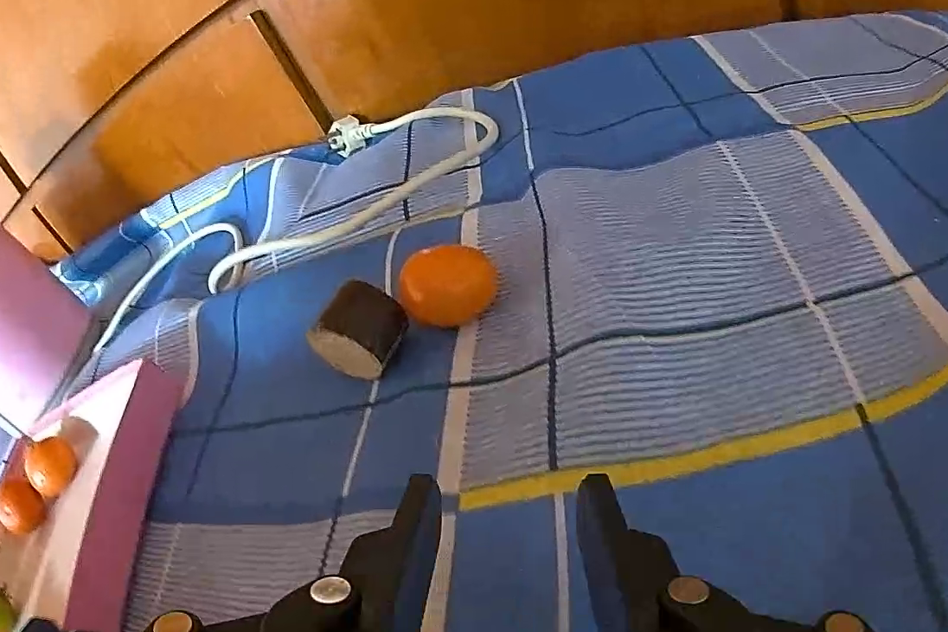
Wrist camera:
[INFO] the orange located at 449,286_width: 40 mm
